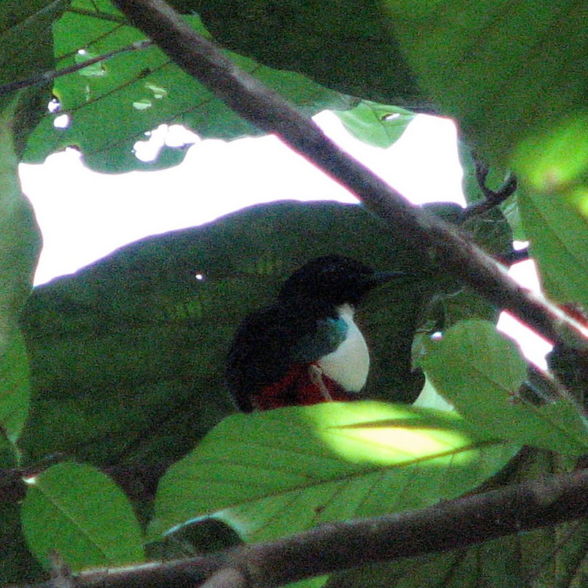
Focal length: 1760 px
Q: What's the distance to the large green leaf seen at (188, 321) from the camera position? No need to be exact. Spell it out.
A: One hundred ten centimetres
